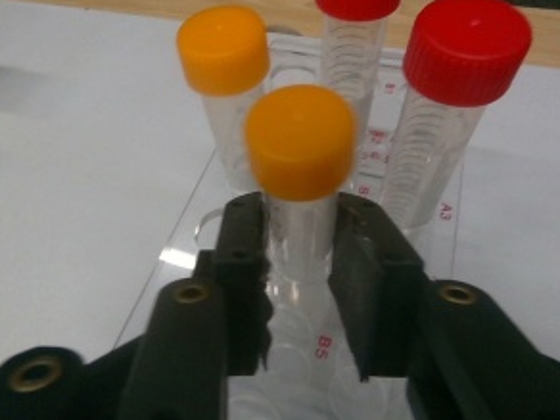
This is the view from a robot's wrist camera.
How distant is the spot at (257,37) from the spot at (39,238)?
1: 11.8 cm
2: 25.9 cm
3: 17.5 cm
3
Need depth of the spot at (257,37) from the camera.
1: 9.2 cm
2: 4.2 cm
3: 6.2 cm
1
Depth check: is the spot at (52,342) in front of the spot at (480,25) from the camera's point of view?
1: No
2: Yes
1
